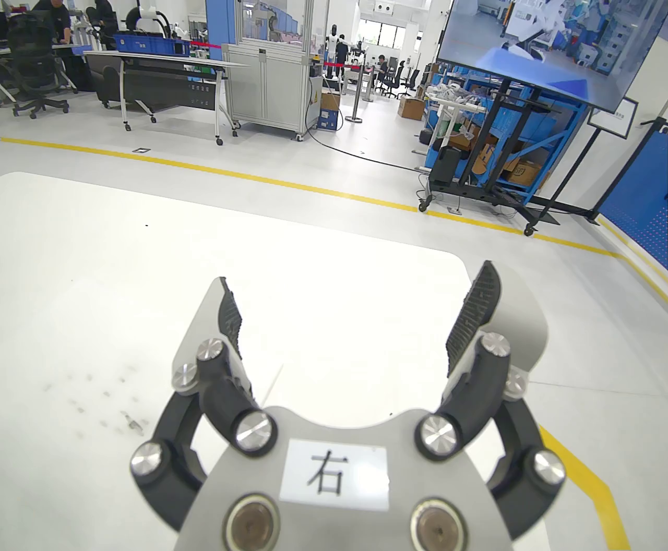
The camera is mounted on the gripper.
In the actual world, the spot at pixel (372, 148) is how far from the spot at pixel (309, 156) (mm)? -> around 944 mm
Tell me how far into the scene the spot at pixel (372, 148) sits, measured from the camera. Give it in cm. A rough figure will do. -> around 315 cm
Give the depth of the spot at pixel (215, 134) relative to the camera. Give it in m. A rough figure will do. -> around 2.57 m
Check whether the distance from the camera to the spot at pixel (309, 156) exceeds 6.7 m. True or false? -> false
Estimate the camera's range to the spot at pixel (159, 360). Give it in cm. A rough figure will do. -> around 26 cm
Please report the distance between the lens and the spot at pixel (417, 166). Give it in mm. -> around 2895 mm
